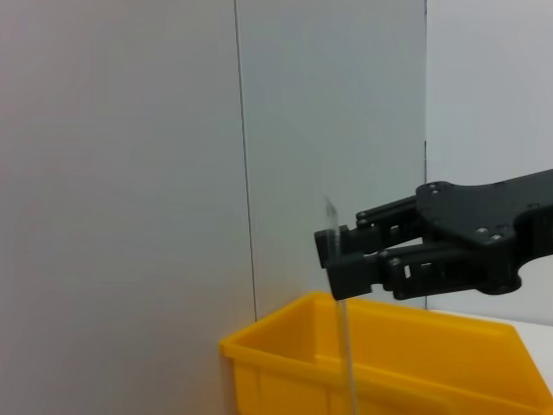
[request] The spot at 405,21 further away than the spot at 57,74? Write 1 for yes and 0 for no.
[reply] 1
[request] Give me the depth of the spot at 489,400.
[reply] 47.7 cm
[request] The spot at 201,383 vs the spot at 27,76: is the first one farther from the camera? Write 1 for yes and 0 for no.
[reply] 1
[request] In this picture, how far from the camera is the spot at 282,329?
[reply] 51.7 cm
